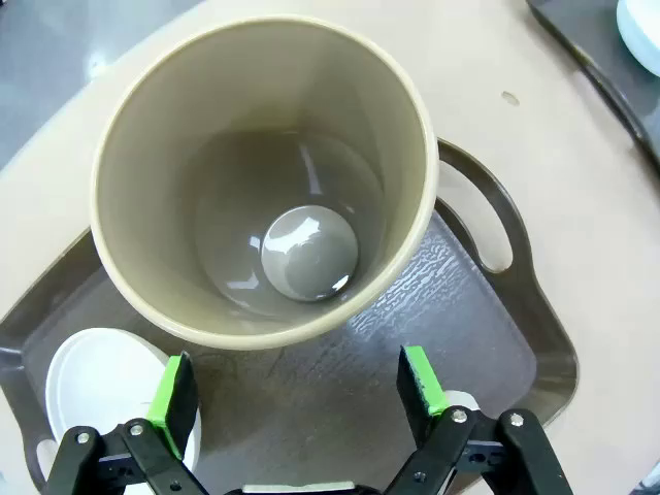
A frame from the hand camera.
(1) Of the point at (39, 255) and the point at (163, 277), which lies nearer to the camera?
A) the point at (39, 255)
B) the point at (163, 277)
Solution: B
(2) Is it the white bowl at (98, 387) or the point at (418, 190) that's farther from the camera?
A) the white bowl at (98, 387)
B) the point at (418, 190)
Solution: A
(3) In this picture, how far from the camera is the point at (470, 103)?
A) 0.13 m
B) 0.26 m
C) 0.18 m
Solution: B
